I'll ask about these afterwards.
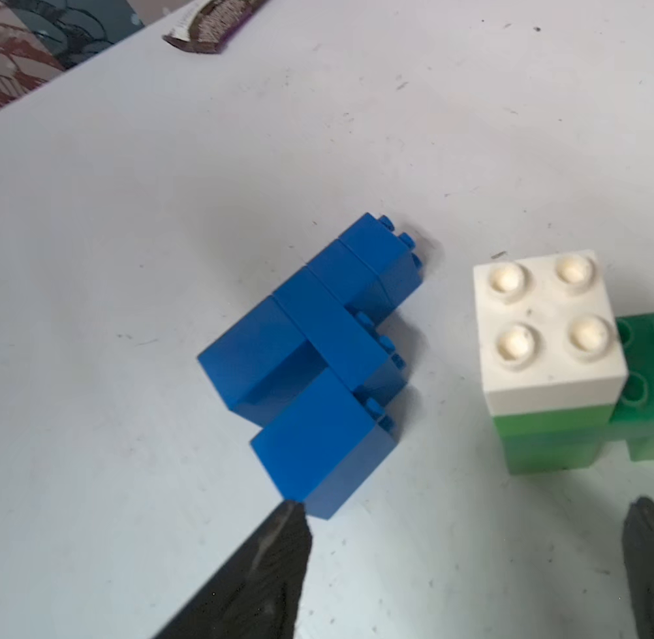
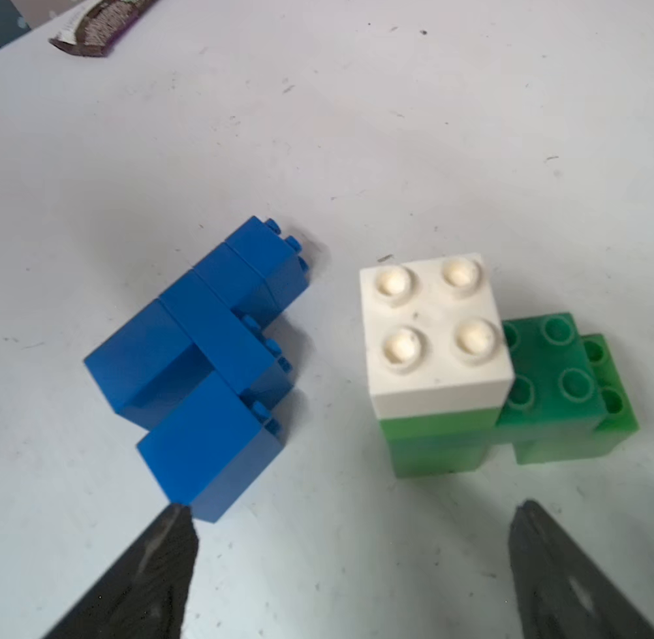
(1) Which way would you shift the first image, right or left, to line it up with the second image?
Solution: Left
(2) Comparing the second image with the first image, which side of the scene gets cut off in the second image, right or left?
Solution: Left
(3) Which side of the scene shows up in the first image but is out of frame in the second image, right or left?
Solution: Left
